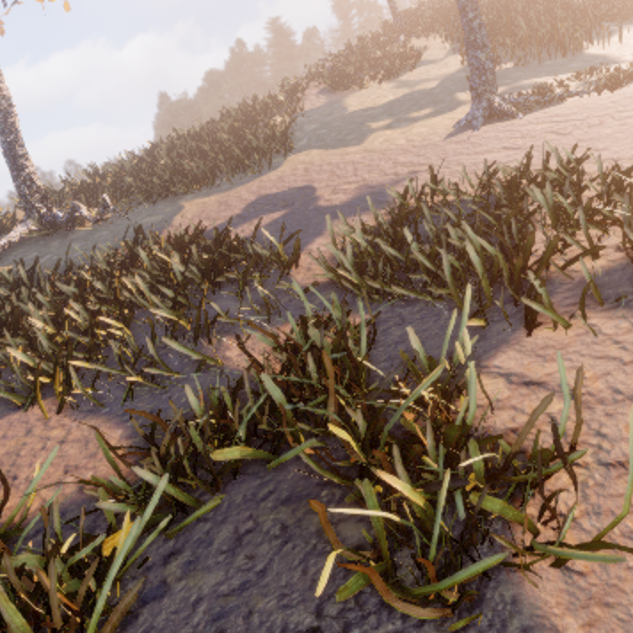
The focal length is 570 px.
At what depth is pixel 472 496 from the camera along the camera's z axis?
3.77 meters

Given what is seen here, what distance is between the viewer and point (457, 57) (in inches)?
1003

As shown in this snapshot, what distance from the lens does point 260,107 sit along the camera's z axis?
1098 inches

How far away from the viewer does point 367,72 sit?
26251mm

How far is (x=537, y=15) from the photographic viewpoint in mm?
25774

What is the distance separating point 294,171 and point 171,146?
35.3 ft

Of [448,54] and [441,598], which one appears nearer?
[441,598]

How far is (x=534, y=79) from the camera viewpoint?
19.2 m

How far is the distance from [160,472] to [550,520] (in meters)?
3.42

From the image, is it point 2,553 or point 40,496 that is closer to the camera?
point 2,553

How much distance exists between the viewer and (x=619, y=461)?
177 inches

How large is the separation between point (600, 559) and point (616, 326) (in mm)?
3471

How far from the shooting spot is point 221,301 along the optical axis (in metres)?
10.1

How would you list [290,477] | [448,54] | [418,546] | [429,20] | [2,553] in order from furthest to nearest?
1. [429,20]
2. [448,54]
3. [290,477]
4. [2,553]
5. [418,546]

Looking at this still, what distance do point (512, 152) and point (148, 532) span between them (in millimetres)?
11607

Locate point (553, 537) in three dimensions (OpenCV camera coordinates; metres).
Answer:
(1.68, 1.54, 4.09)

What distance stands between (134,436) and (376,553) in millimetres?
3803

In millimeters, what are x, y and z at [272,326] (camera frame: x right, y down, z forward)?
(-639, 98, 8606)

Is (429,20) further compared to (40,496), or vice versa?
(429,20)

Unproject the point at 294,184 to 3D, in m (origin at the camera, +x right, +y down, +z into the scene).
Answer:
(-0.63, -3.97, 16.46)

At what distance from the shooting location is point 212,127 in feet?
83.0

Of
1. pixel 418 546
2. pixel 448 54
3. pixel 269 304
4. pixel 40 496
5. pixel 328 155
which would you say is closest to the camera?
pixel 418 546

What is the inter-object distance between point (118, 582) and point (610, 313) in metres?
5.47
